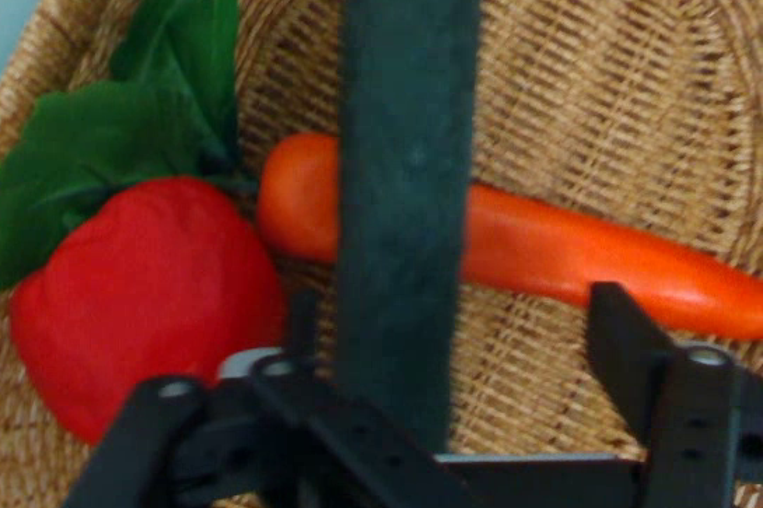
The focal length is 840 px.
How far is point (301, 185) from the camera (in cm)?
25.2
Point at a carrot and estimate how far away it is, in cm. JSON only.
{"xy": [567, 248], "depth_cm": 25.4}
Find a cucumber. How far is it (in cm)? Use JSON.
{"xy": [408, 172], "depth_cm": 20.7}
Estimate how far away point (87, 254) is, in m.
0.231
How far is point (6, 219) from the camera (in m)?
0.240
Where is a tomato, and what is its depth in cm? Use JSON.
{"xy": [149, 295], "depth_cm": 22.8}
